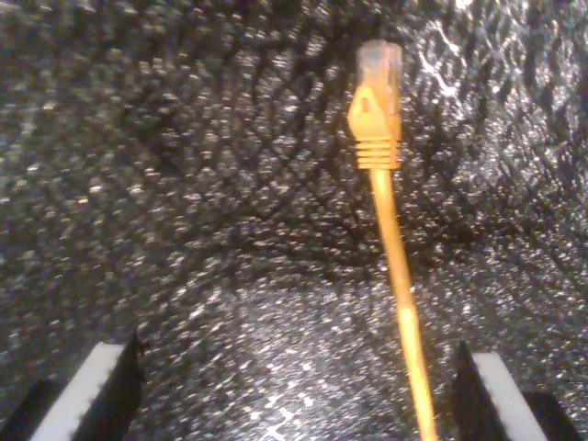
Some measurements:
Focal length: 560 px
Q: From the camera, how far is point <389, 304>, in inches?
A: 7.6 inches.
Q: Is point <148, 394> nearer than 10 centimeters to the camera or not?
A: No.
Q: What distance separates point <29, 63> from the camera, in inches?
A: 6.6 inches.
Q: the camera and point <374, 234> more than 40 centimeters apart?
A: No.
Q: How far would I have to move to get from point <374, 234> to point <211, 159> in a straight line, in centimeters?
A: 5.8 centimeters.
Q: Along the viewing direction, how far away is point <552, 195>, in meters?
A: 0.181 meters.
